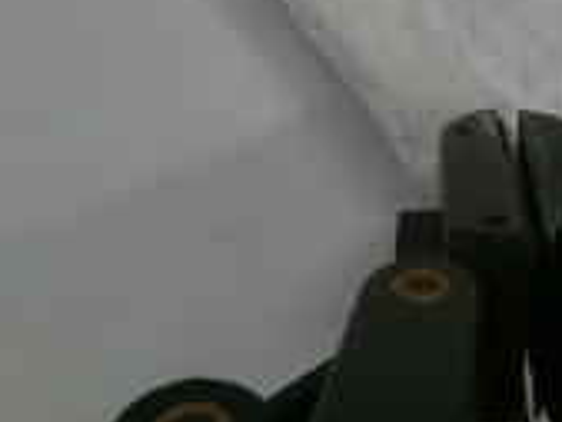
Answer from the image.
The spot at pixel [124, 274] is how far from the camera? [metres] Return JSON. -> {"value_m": 0.114}
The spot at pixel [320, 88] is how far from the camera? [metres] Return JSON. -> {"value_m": 0.118}
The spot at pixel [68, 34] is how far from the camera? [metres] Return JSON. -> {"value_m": 0.123}
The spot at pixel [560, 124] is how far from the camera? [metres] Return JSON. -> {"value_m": 0.096}
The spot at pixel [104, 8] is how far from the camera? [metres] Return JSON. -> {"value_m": 0.124}
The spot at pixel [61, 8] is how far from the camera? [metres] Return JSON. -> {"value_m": 0.124}
